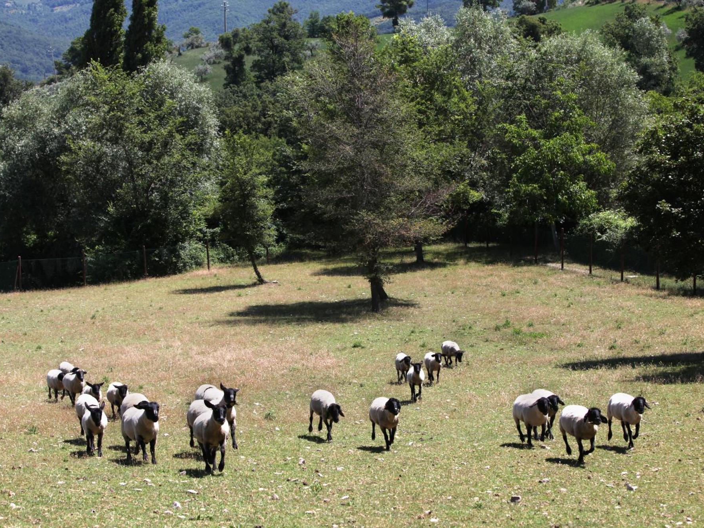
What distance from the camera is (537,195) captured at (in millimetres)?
51968

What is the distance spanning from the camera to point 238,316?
122 feet

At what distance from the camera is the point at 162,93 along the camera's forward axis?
65023mm

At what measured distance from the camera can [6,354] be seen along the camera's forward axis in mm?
27277

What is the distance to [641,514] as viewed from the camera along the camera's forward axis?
10.8 meters

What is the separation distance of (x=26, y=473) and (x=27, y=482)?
0.67m

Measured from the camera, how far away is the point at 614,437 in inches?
628

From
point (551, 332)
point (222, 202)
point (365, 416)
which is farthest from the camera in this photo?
point (222, 202)

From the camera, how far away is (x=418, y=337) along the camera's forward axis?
3012cm

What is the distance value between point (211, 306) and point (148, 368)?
16.6m

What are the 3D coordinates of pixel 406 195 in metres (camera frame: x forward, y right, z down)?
(40.14, 3.05, -3.82)

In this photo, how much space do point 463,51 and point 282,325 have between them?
41.3 meters

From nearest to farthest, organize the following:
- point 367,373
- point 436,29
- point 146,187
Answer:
point 367,373
point 146,187
point 436,29

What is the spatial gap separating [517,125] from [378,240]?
2544 cm

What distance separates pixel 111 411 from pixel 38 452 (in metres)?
4.63

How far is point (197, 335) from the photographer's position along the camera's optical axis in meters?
31.3

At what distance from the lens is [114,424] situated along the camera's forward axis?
17.6m

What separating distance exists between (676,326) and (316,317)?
16565mm

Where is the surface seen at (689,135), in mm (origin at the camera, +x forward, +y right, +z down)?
(24029, 11203, -4266)

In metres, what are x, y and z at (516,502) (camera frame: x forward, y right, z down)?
(11.51, 2.63, 3.82)

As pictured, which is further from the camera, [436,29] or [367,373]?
[436,29]

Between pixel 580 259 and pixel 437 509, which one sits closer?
pixel 437 509

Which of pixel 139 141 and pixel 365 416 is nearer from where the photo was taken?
pixel 365 416
